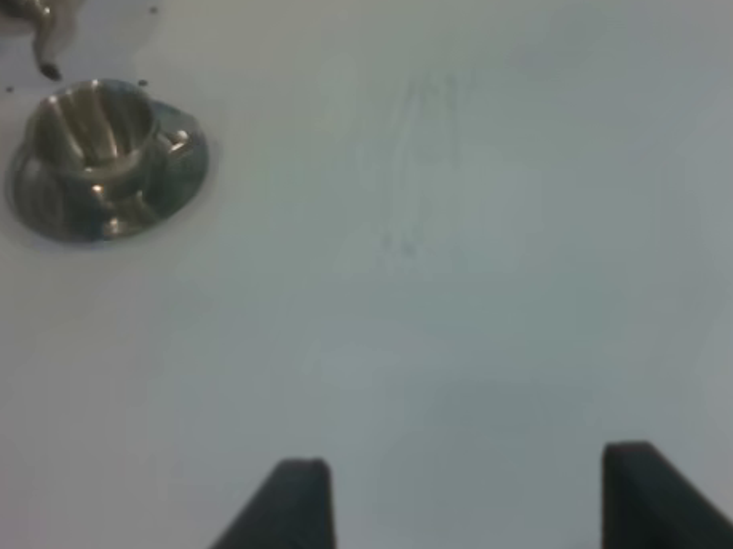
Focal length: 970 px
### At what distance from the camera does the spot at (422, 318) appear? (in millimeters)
That's 445 millimeters.

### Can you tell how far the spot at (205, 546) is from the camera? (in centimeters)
Around 38.7 centimeters.

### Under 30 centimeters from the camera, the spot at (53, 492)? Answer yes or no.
no

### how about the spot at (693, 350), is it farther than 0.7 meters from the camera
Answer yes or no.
no

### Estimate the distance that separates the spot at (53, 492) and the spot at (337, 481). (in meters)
Roughly 0.113 meters.

